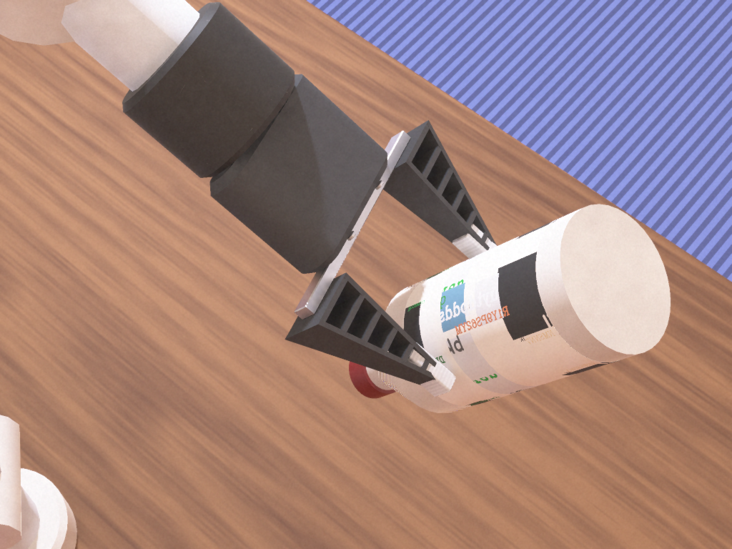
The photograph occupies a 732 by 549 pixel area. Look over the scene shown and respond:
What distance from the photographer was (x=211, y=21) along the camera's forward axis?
530 mm

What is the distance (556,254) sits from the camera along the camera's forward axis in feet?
1.74

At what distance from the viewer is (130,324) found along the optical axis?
0.87 meters

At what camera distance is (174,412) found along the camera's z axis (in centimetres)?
83.6

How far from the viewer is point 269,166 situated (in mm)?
548

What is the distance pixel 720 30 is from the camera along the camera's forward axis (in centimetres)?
204.5

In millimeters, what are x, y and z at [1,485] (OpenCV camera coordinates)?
(-201, 116, 679)

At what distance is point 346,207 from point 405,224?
34.0 cm

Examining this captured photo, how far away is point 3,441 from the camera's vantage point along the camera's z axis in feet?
2.27

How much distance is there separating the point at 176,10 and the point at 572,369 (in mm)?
236

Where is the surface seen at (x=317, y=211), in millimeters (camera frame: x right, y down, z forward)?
(-22, -29, 558)

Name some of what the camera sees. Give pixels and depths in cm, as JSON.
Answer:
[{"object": "bottle", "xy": [532, 310], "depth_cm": 53.9}]

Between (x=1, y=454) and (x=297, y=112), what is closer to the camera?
(x=297, y=112)

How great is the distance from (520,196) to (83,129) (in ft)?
1.11

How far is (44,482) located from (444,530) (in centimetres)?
25.5

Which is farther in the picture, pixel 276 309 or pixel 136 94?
pixel 276 309

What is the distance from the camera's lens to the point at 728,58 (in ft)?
6.62

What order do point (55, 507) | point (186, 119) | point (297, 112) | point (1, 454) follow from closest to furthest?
point (186, 119), point (297, 112), point (1, 454), point (55, 507)
